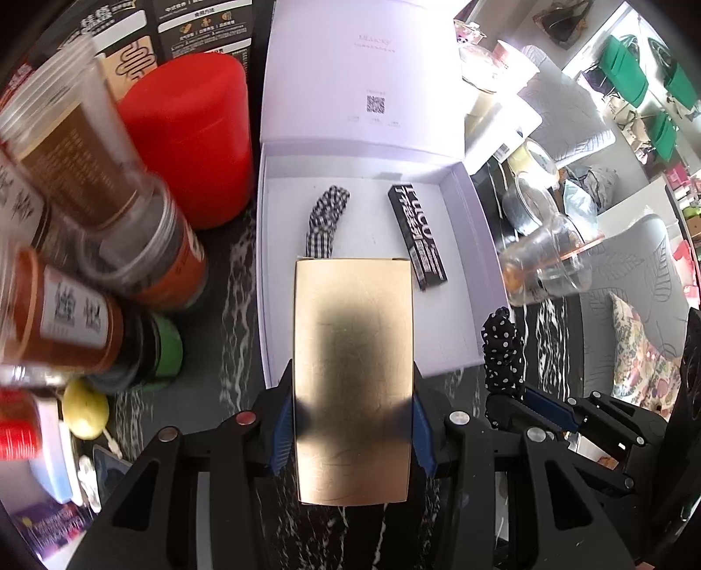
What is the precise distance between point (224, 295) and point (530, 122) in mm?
500

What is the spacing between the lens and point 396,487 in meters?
0.088

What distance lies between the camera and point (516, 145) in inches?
12.92

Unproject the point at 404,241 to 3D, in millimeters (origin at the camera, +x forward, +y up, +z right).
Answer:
(280, 59, 59)

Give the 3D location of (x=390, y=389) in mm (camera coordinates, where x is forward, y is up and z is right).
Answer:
(93, -34, 15)

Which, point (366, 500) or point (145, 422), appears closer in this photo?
point (366, 500)

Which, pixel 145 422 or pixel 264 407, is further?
pixel 145 422

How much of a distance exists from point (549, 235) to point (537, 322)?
0.156m

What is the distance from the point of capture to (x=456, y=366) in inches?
10.23

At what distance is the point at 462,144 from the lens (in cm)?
25.6

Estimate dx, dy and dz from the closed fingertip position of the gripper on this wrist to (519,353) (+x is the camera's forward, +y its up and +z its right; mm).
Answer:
(11, -1, 107)

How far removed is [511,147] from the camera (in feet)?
1.107

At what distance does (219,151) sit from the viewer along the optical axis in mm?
160

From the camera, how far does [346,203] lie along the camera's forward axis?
0.253m

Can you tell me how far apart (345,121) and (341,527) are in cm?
40.2

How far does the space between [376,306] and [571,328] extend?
419 mm

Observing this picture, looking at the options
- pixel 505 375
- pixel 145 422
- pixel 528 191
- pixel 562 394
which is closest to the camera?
pixel 505 375

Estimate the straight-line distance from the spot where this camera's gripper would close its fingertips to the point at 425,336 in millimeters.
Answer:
151

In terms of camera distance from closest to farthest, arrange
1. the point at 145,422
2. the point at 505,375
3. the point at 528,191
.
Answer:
the point at 505,375 → the point at 145,422 → the point at 528,191

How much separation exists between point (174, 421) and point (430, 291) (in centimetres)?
28.7

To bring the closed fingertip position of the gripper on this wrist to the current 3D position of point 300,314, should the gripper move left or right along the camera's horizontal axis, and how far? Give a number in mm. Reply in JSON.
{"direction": "left", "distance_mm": 17}

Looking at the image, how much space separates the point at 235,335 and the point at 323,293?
16.2 centimetres

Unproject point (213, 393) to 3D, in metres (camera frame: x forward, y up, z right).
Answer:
(0.208, -0.087, -0.121)

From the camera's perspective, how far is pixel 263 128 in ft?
0.677

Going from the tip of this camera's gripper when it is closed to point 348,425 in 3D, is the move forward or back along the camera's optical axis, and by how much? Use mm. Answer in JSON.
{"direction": "back", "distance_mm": 39}

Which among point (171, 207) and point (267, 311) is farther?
point (267, 311)

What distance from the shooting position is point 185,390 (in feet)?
0.661
